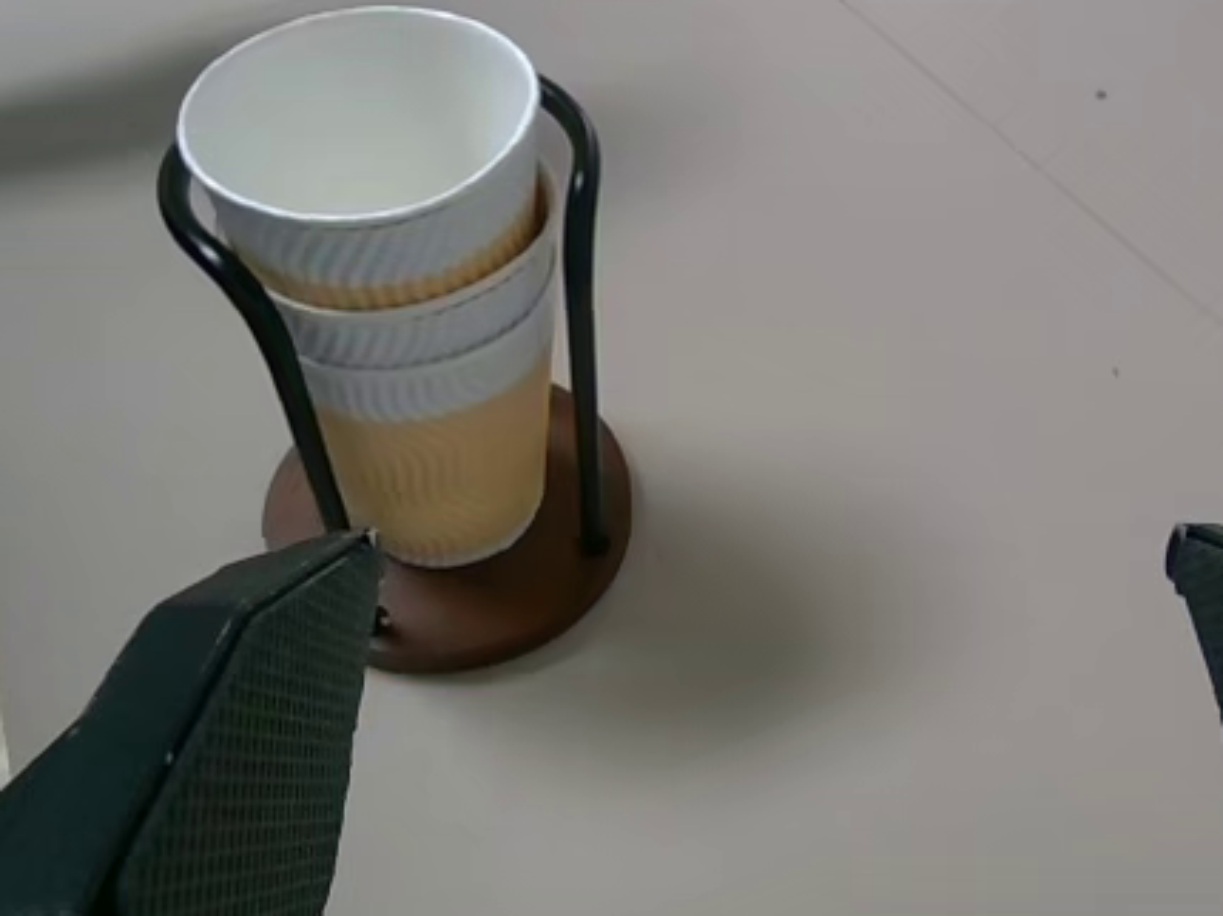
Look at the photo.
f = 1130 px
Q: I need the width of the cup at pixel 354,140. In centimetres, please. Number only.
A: 6.6
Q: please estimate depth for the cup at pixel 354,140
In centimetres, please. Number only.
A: 24.7
